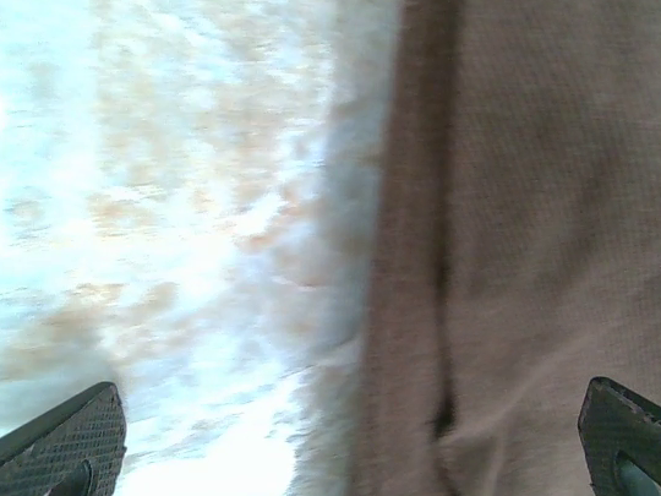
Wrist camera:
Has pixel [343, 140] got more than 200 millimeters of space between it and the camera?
Nope.
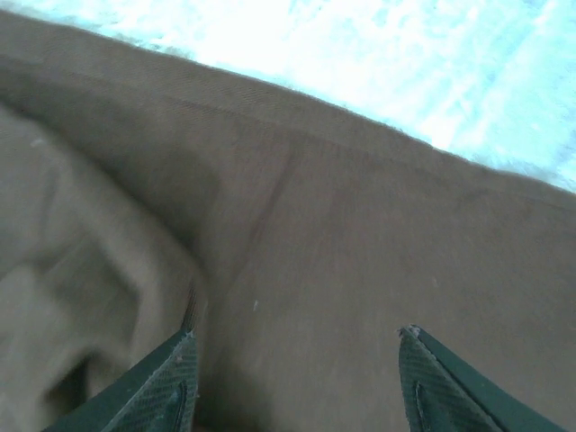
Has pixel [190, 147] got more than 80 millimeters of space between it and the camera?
Yep.
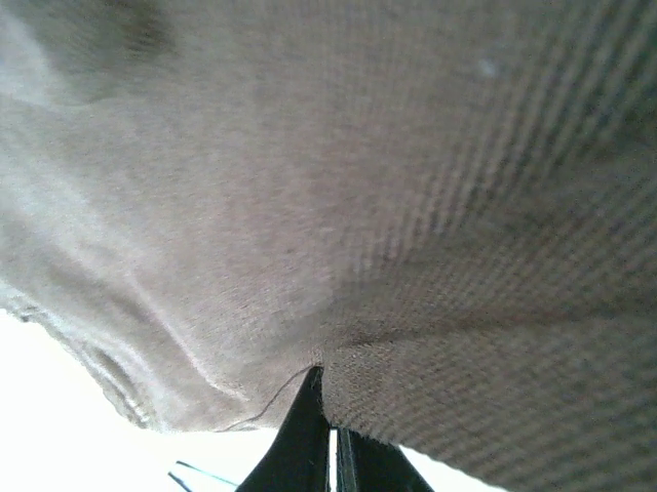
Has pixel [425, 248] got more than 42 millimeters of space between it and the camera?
Yep.
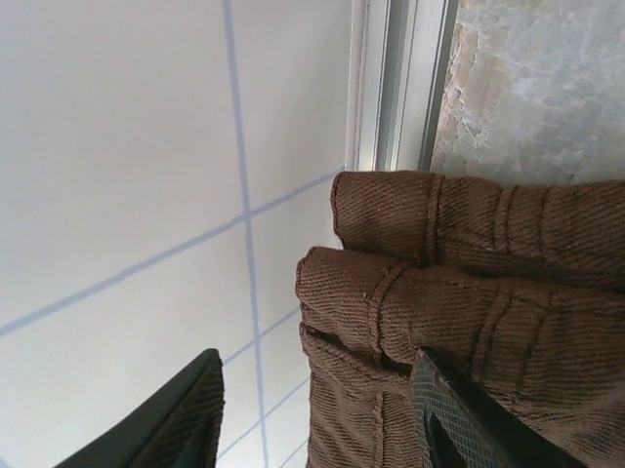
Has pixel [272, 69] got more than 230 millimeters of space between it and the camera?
Nope.
